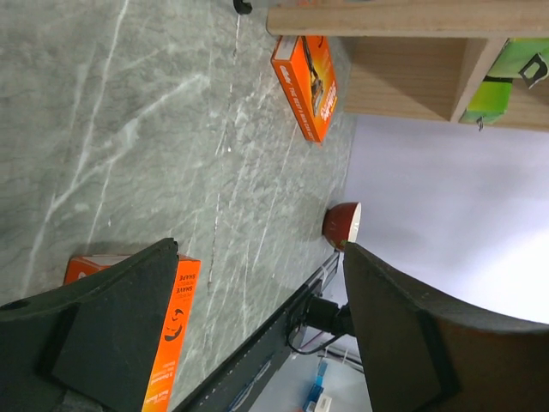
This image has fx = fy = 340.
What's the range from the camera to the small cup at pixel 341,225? Approximately 695 millimetres.
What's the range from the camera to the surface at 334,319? Approximately 652 millimetres.
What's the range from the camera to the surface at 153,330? Approximately 121 millimetres.
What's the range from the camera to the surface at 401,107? Approximately 643 millimetres.
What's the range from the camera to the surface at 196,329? Approximately 335 millimetres.
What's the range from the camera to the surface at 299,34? Approximately 337 millimetres.
